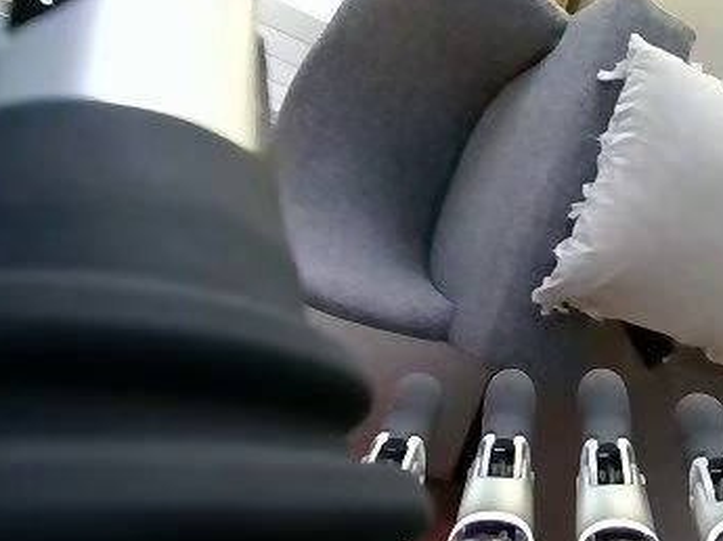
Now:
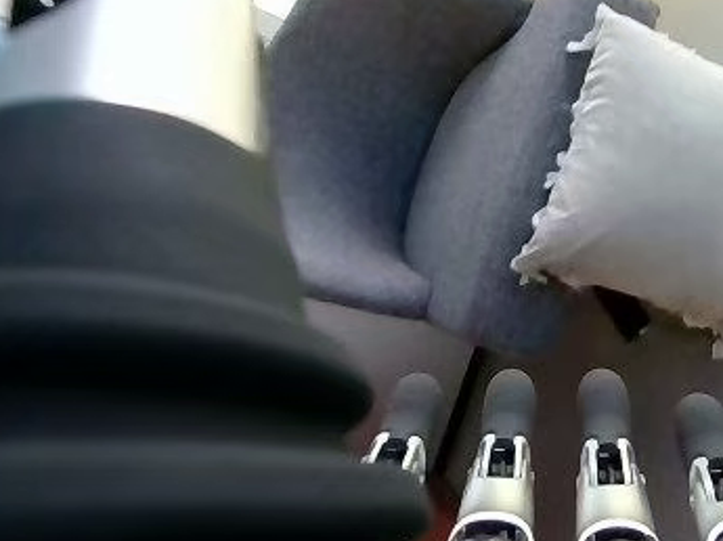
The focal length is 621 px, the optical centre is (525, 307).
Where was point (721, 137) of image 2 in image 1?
out of view
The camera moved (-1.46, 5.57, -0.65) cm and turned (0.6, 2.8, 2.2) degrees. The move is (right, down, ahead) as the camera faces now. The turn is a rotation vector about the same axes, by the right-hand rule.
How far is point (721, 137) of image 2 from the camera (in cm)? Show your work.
In image 1: out of view, so can't triangulate
Depth by eye ≈ 86.4 cm
